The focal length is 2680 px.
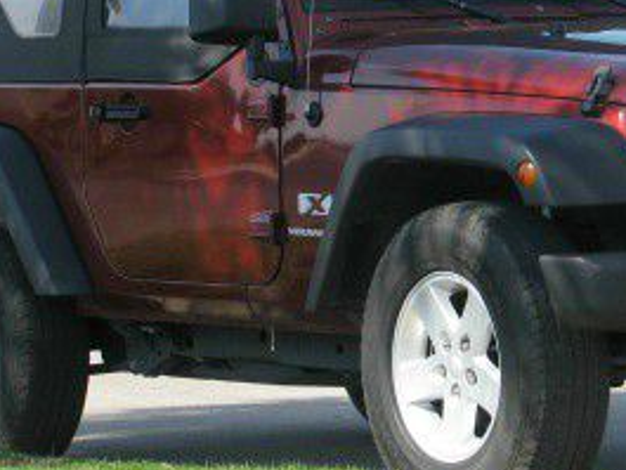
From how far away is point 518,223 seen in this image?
25.3 feet

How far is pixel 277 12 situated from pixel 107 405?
4.13 m

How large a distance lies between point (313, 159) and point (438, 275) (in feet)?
2.50

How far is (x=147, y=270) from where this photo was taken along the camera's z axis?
9.23 metres

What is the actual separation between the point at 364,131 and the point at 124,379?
5791 mm

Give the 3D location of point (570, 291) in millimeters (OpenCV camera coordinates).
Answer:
(711, 157, 7386)

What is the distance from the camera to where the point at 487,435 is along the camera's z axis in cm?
776

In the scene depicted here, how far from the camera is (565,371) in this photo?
7560mm

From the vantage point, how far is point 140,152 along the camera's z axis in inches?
361

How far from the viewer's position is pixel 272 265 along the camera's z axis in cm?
872

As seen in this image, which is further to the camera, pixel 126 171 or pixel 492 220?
pixel 126 171

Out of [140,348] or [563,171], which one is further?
[140,348]

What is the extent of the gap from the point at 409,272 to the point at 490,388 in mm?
428

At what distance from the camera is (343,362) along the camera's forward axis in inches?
348

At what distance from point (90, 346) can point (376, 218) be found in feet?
6.37

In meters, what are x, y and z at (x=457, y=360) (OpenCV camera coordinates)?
(0.43, 0.37, 7.92)

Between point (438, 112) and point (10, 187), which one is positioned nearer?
point (438, 112)

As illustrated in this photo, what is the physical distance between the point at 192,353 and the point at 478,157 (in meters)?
2.14

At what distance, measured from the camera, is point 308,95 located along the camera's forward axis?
850 centimetres

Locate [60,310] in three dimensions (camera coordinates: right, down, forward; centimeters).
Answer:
(-91, 27, 978)

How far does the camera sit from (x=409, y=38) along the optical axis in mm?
8493
